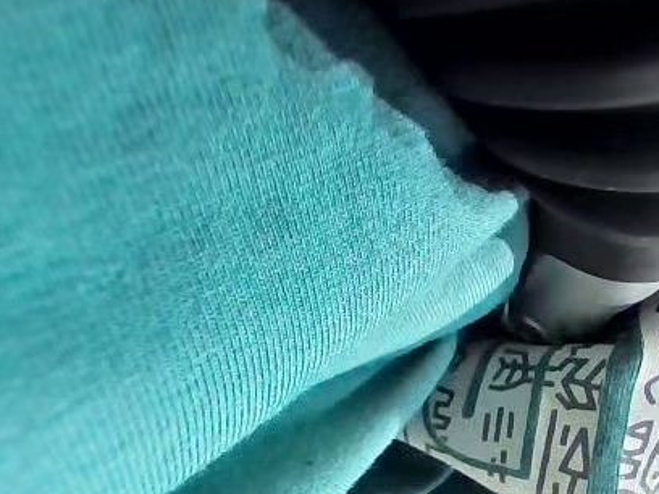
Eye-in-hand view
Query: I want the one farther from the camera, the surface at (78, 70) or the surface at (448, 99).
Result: The surface at (448, 99)
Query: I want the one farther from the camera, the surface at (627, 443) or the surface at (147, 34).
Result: The surface at (627, 443)
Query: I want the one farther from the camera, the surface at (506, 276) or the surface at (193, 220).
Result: The surface at (506, 276)
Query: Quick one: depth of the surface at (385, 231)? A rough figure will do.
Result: 60 millimeters
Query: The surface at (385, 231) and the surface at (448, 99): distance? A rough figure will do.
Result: 20 millimeters
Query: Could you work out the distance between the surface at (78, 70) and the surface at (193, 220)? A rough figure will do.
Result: 16 millimeters
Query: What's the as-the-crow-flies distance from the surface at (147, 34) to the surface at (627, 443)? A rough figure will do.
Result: 85 millimeters
